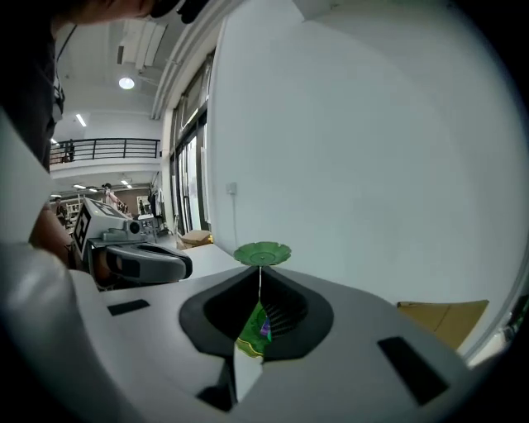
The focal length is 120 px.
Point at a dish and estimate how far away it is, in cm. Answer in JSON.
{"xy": [261, 253], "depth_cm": 39.7}
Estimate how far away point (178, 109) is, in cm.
306.4
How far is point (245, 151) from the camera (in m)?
0.799
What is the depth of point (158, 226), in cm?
351.1
